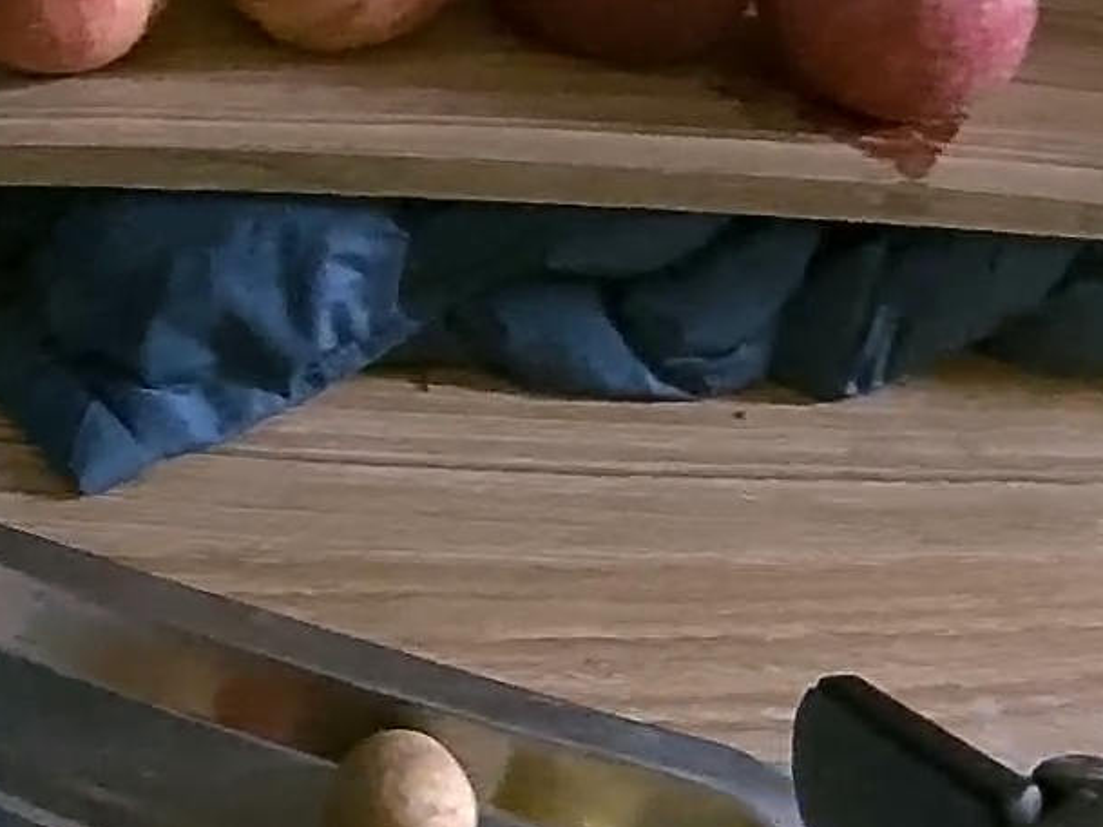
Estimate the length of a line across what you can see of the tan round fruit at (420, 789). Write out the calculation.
Physical size ≈ 2.5 cm
Edge pixels: (330, 807), (470, 780)
Size in pixels = √((470 − 330)² + (807 − 780)²) = 143 px
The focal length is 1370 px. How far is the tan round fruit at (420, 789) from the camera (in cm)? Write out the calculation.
Depth = focal length × physical size ÷ size in pixels = 1370 × 2.5 ÷ 143 = 24.0 cm
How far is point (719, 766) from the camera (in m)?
0.240
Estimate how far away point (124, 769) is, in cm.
25.3
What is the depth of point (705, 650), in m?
0.279
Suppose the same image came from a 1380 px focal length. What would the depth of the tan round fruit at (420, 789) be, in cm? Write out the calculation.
Depth = focal length × physical size ÷ size in pixels = 1380 × 2.5 ÷ 143 = 24.1 cm
